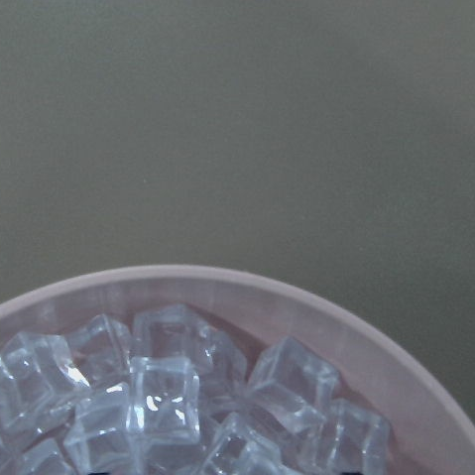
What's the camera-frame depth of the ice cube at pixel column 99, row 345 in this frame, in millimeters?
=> Approximately 161 millimeters.
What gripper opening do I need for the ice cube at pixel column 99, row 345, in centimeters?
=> I'd put it at 2.0 centimeters.
